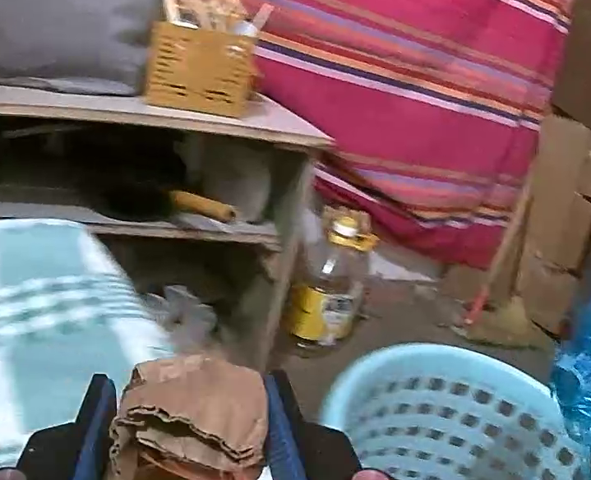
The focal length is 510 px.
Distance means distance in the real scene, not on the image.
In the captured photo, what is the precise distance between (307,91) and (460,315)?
2.968 ft

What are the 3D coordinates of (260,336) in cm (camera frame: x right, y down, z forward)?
(-6.7, 18.8, 98.2)

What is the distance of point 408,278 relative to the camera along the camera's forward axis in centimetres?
170.8

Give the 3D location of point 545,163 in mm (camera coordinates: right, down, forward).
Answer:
(870, -261, 1583)

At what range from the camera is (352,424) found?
349 mm

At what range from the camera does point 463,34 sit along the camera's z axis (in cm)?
124.4

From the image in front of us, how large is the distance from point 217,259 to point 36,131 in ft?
1.63

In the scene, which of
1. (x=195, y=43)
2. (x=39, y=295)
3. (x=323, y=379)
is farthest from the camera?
(x=323, y=379)

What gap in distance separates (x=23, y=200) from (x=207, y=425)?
0.84 meters

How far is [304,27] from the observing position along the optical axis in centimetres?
107.7

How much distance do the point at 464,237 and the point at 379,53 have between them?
2.284ft

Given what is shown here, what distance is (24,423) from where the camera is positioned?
9.42 inches

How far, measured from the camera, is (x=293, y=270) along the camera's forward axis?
122.1 cm

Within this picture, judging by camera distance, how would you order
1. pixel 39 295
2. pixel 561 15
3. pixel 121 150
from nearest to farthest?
1. pixel 39 295
2. pixel 121 150
3. pixel 561 15

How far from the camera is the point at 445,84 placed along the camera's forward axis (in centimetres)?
129.0

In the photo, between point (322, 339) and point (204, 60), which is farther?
point (322, 339)

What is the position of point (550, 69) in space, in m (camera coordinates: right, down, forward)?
(0.852, -0.545, 1.439)

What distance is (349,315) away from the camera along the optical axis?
1.21 meters

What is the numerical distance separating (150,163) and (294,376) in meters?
0.58

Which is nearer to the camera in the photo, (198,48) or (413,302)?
(198,48)

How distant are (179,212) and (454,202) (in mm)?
940

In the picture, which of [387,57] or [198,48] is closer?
[198,48]

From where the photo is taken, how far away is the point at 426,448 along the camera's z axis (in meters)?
0.41
